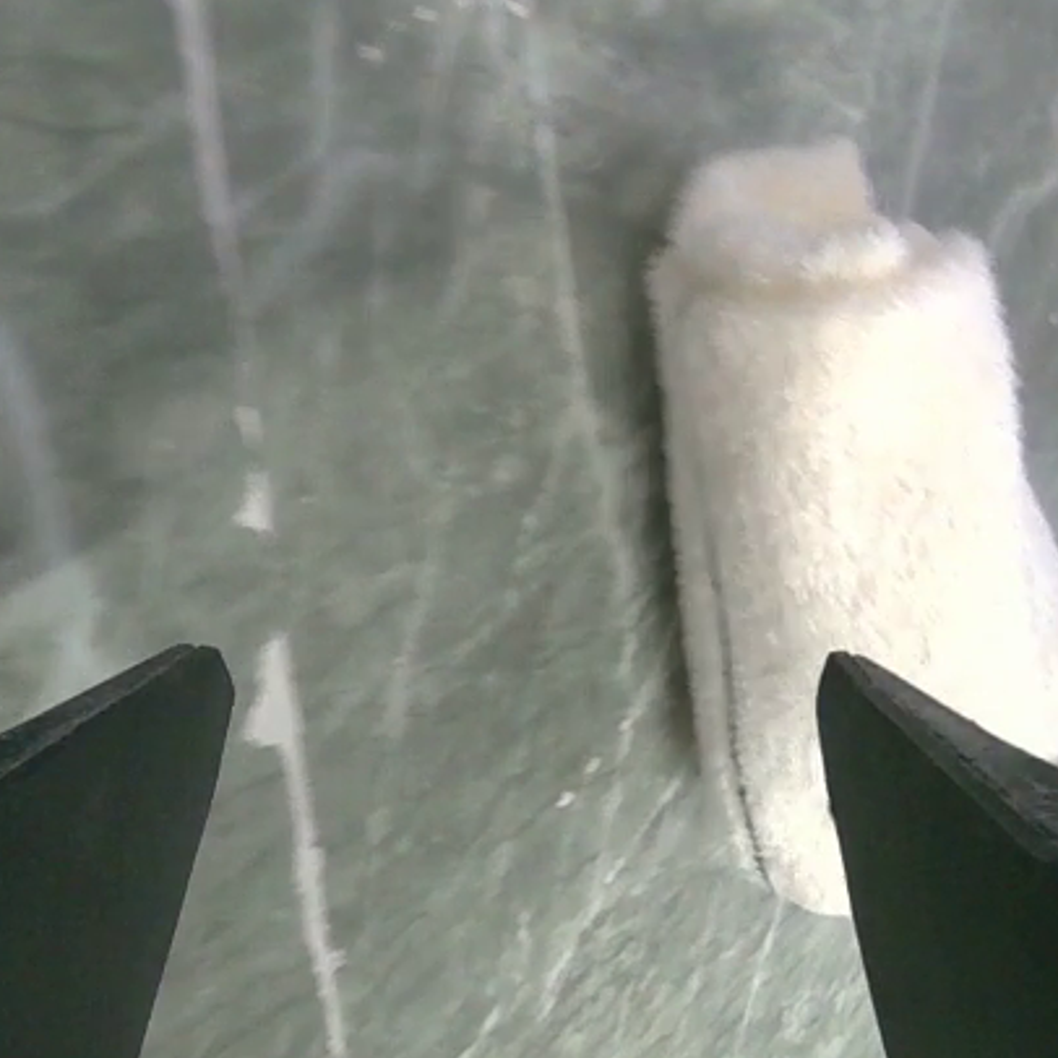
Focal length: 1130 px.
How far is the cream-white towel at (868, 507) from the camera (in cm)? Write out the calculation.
Physical size ≈ 7.5 cm
Opposite edges: (678, 569), (1023, 458)
Size in pixels = √((1023 − 678)² + (569 − 458)²) = 362 px
Depth = focal length × physical size ÷ size in pixels = 1130 × 7.5 ÷ 362 = 23.4 cm
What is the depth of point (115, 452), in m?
0.167
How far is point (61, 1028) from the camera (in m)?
0.103
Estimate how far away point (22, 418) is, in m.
0.156
